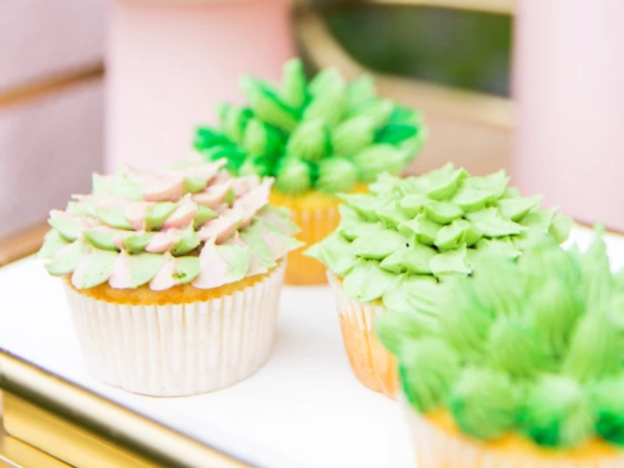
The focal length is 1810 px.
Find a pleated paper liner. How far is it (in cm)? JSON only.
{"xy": [178, 336], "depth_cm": 49.0}
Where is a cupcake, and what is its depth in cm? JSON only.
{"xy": [419, 249], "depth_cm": 49.2}
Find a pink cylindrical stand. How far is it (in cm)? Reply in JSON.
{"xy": [613, 38], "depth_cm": 68.6}
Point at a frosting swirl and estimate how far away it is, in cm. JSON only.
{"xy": [550, 349], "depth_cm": 42.8}
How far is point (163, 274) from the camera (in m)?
0.491
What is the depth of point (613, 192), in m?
0.693
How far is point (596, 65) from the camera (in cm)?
68.9
